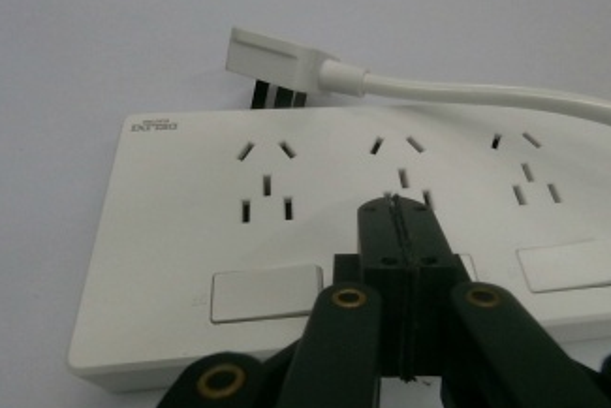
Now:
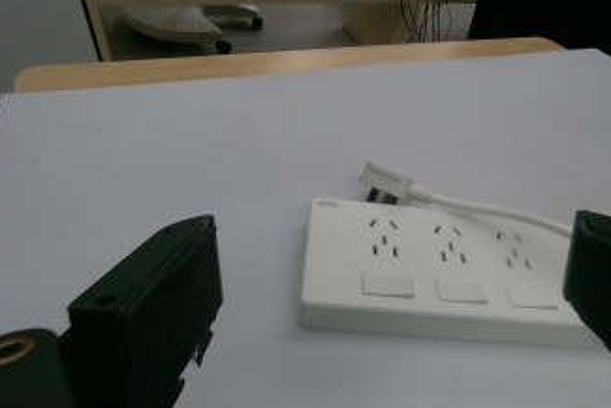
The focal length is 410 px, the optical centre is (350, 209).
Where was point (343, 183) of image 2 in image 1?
[214, 78]
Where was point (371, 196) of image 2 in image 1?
[257, 97]
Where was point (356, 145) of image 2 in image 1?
[244, 8]
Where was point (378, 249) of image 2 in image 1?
[253, 207]
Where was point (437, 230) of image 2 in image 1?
[375, 147]
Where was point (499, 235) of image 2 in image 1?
[496, 141]
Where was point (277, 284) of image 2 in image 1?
[71, 302]
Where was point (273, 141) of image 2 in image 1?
[95, 19]
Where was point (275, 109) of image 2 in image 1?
out of view
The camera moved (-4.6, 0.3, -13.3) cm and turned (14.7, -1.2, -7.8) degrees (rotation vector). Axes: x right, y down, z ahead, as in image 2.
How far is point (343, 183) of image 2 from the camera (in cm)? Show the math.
Match in image 1: (214, 78)
Lens distortion: small
Corrected for the turn = (214, 78) rotated by (-14.7, 1.2, 7.8) degrees = (241, 172)
Shift in x = 241 − 343 = -102 px
Pixels from centre = 241 − 350 = -109 px
Depth = (focal length × move right − pixels from centre × move ahead) ÷ shift = (410 × (-4.6) − (-109) × (-13.3)) ÷ (-102) = (-1886 − 1449.7) ÷ (-102) = -3335.7 ÷ (-102) = 32.7 cm
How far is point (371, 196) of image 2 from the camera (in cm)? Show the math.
Match in image 1: (257, 97)
Lens distortion: small
Corrected for the turn = (257, 97) rotated by (-14.7, 1.2, 7.8) degrees = (278, 194)
Shift in x = 278 − 371 = -93 px
Pixels from centre = 278 − 350 = -72 px
Depth = (focal length × move right − pixels from centre × move ahead) ÷ shift = (410 × (-4.6) − (-72) × (-13.3)) ÷ (-93) = (-1886 − 957.6) ÷ (-93) = -2843.6 ÷ (-93) = 30.6 cm
